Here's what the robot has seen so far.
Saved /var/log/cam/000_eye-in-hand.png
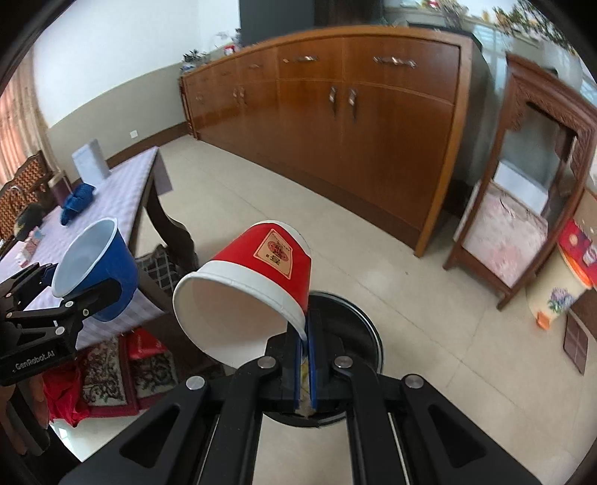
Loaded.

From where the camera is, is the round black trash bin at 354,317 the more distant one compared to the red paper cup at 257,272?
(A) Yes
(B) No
(A)
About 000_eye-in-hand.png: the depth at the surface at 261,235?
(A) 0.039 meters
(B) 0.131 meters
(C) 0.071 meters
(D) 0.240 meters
(B)
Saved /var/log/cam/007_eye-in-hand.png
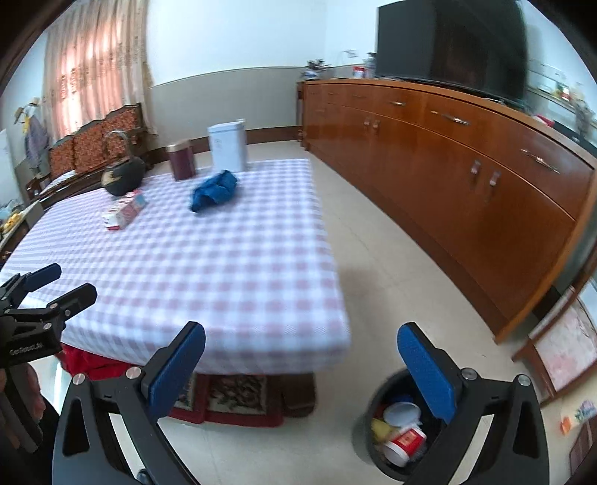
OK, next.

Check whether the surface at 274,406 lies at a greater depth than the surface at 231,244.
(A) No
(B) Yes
(B)
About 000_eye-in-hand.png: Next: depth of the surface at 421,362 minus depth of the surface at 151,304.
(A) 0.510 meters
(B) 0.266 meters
(B)
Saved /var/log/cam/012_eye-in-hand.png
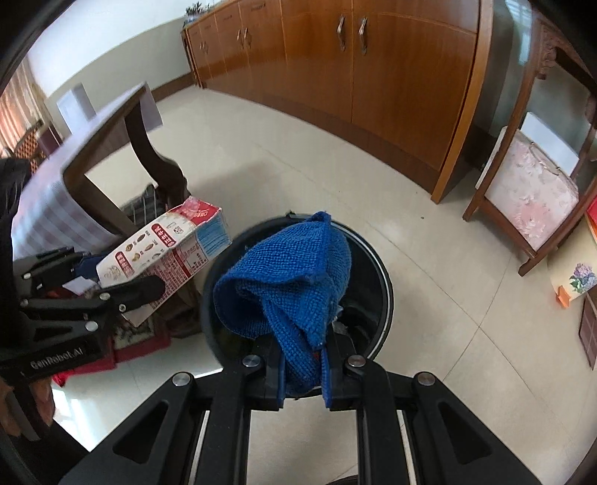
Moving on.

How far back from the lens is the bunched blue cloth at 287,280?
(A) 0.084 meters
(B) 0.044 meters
(A)
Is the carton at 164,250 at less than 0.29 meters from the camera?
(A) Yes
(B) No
(A)
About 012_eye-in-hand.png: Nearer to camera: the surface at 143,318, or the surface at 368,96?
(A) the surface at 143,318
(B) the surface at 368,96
(A)
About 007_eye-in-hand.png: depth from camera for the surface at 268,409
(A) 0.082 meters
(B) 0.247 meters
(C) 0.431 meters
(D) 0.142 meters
(C)
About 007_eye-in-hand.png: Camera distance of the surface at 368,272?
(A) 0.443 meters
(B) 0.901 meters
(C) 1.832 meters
(B)
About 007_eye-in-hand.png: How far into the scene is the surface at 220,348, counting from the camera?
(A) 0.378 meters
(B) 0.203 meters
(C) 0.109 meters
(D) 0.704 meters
(B)
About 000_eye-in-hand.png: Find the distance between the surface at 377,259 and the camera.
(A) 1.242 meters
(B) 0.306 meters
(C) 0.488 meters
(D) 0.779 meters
(D)
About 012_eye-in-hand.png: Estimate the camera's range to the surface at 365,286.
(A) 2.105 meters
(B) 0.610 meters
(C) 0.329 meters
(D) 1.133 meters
(C)
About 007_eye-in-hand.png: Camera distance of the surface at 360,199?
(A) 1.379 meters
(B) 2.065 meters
(A)
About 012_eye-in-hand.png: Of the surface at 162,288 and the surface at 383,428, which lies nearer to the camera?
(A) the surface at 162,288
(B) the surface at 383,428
(B)
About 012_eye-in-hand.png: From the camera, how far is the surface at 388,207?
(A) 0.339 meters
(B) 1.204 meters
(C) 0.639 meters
(C)
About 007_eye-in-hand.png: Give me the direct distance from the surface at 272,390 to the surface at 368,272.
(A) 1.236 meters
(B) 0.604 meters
(B)
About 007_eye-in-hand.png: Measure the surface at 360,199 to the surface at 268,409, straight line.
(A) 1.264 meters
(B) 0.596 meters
(A)
